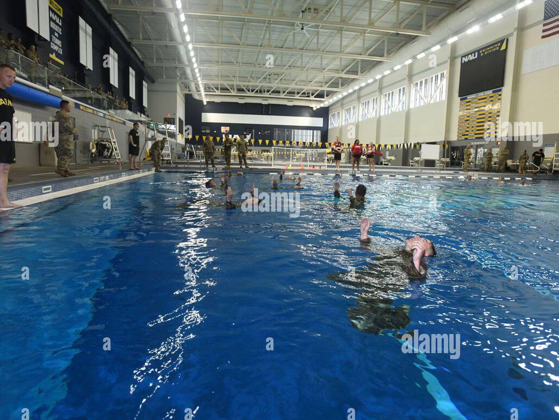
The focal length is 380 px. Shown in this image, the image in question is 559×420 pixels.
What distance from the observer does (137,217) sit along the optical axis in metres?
6.22

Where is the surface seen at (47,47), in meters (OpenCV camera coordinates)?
(-8.86, -6.19, 14.49)

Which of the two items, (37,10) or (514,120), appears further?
(514,120)

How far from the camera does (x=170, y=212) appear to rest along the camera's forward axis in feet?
22.4

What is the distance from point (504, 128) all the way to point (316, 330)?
65.2 ft

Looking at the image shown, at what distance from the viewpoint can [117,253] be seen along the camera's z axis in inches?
161

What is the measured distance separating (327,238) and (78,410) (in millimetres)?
3862

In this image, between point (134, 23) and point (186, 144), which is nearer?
point (134, 23)

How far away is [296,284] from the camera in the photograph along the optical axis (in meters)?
3.27

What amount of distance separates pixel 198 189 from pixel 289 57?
20.0 m

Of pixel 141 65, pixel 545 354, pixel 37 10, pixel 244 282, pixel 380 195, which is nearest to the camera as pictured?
pixel 545 354

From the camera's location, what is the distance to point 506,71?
18426 millimetres

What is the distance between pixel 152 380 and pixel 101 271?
1.97 metres

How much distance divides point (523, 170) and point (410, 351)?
19051mm

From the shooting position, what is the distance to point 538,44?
55.5ft

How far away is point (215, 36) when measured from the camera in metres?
23.3

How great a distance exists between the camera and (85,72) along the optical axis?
18.3m

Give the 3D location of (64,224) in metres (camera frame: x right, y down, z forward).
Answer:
(-3.07, 0.22, 5.29)

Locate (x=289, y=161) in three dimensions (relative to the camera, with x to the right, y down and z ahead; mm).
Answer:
(606, -3045, 24266)

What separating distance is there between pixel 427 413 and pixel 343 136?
38.8 m

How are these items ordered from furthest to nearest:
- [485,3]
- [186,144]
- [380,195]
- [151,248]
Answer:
[186,144] → [485,3] → [380,195] → [151,248]

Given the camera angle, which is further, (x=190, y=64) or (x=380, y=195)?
(x=190, y=64)

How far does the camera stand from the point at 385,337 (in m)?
2.35
